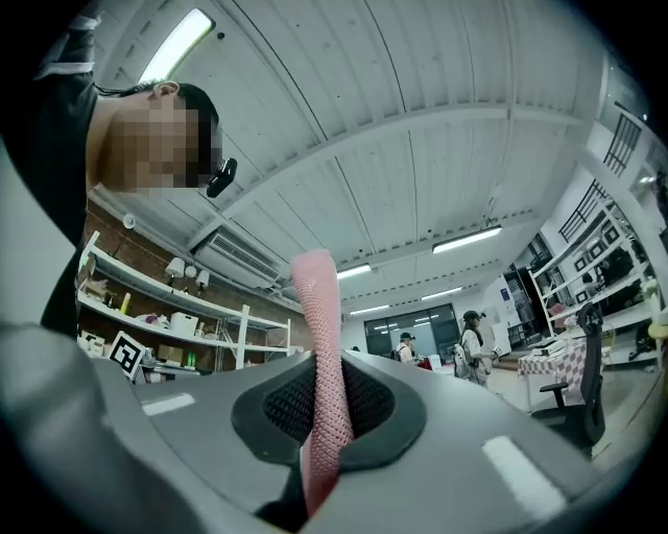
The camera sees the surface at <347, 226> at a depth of 2.14 metres.
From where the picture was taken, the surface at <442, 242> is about 1.97 metres away.
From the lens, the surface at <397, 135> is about 1.12 metres away.
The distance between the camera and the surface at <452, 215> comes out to 1.95 metres.
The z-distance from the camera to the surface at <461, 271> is 3.55 metres.
